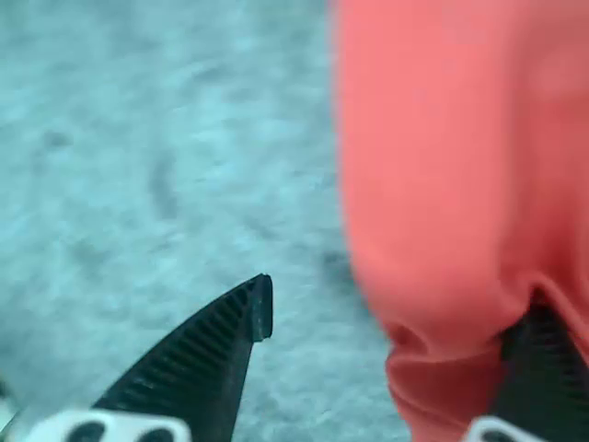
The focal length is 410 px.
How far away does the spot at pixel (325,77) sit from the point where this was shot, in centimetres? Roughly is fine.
11 centimetres

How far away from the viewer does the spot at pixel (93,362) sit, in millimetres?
191 millimetres

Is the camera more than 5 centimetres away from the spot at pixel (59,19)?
yes

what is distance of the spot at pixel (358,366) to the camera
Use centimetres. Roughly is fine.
16 centimetres

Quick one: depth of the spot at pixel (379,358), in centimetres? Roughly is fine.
16 centimetres

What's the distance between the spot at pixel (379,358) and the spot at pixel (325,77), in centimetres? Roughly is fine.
11 centimetres

